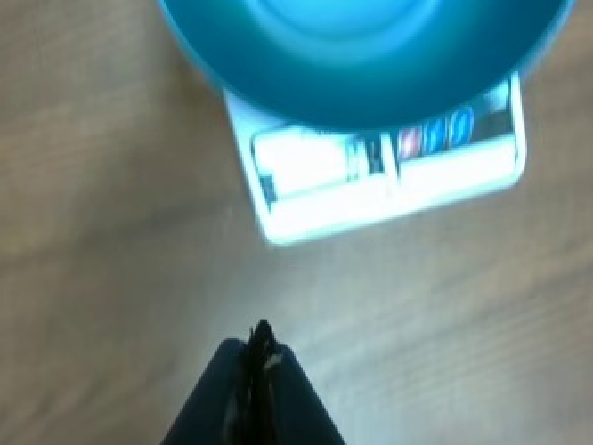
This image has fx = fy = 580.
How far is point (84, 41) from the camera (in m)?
0.317
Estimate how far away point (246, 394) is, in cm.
8.0
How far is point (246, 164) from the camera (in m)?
0.313
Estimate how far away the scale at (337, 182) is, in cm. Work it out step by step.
Real span: about 15.7 cm
Edges: (243, 170), (526, 151)
Apparent span = sqrt((526 - 243)^2 + (170 - 151)^2) = 284 px
Distance = focal length * real span / apparent span = 580 * 15.7 / 284 = 32.1 cm
